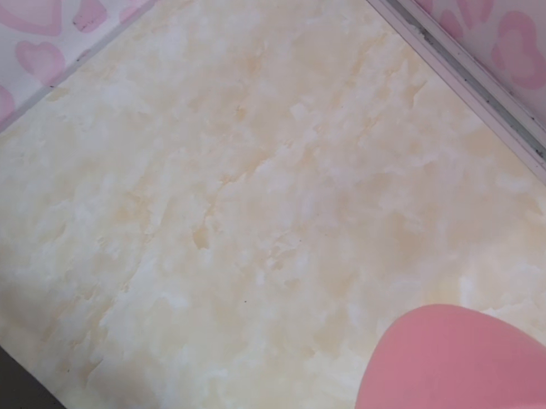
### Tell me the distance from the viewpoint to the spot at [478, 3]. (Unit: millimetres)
Roughly 319 millimetres.

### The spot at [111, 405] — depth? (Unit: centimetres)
Roughly 32.1 centimetres.

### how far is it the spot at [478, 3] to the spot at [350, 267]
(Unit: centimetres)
Roughly 24.3 centimetres.

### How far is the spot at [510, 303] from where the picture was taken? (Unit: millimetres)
Roughly 233 millimetres.

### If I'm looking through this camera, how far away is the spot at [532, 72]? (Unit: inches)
Roughly 11.7 inches.

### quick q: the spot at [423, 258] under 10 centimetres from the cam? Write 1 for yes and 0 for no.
0

